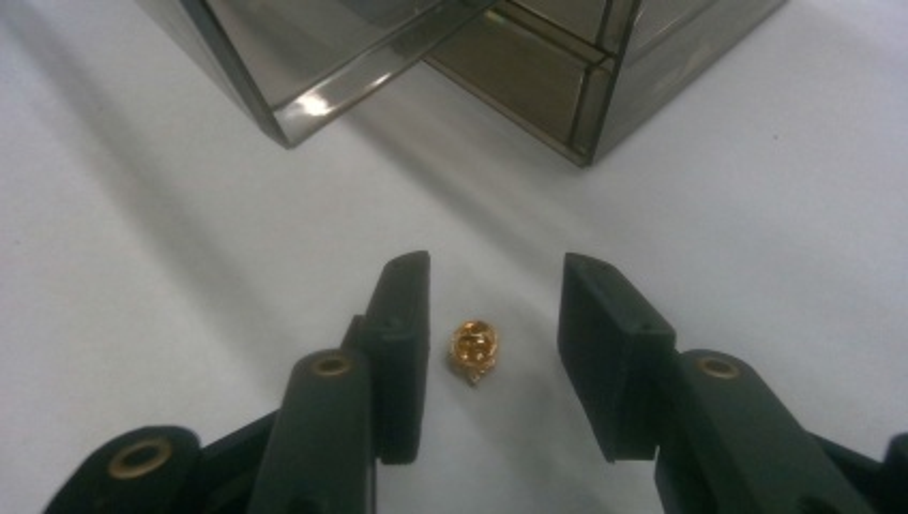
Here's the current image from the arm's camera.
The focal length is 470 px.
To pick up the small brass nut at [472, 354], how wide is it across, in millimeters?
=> Best guess: 14 millimeters.
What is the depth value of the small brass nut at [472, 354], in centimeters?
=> Looks like 10.8 centimeters.
